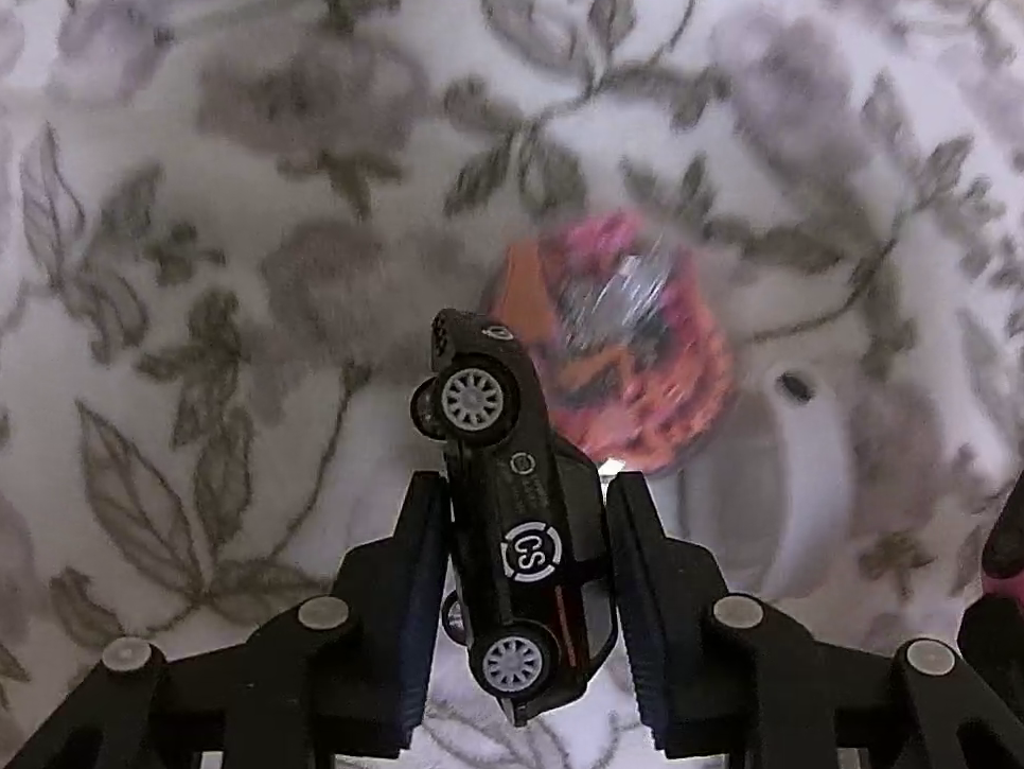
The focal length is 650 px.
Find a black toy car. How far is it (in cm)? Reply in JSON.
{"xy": [532, 623], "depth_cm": 9.5}
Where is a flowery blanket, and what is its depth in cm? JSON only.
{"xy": [96, 158], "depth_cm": 16.6}
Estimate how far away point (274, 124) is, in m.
0.183
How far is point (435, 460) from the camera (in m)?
0.167
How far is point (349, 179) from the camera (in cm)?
18.1
